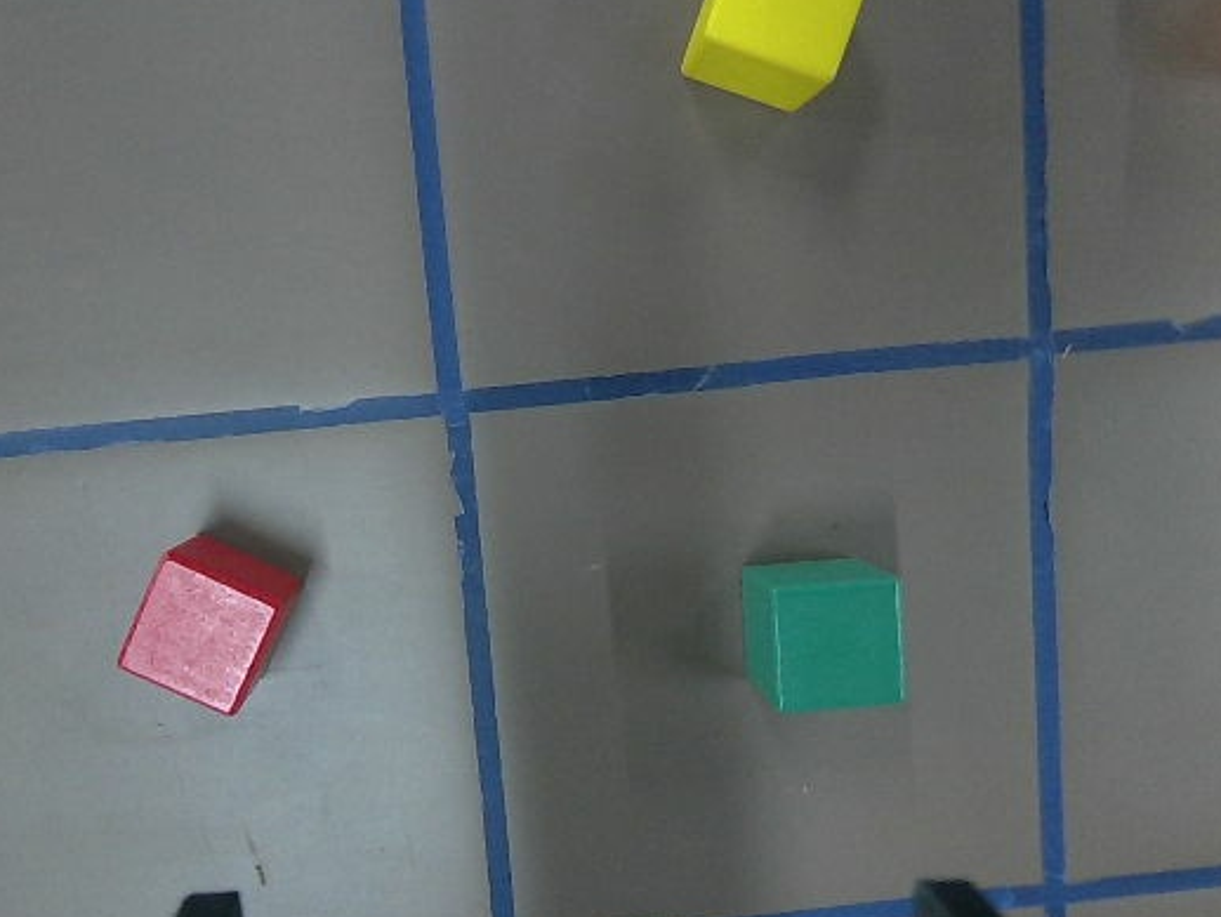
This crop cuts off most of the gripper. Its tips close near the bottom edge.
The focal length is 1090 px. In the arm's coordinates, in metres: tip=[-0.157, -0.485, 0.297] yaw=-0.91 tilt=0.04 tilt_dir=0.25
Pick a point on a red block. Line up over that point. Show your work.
Red block: pixel (213, 628)
Going straight down, the gripper lands at: (508, 603)
Gap right in the picture ≈ -0.111 m
Gap up in the picture ≈ 0.002 m
Picture right, in the arm's axes = (cos(yaw), sin(yaw)) = (cos(-0.91), sin(-0.91)) = (0.614, -0.790)
Picture up, in the arm's axes = (-sin(yaw), cos(yaw)) = (0.790, 0.614)
Move = gap right · picture right + gap up · picture up = -0.111 · (0.614, -0.790) + 0.002 · (0.790, 0.614) = (-0.067, 0.089) m
New position = tip + move = (-0.157, -0.485) + (-0.067, 0.089) = (-0.224, -0.396) m
Length of the move = √((-0.067)² + 0.089²) = 0.111 m
Already lined up (within 0.02 m)? 0.111 ≥ 0.02, so no
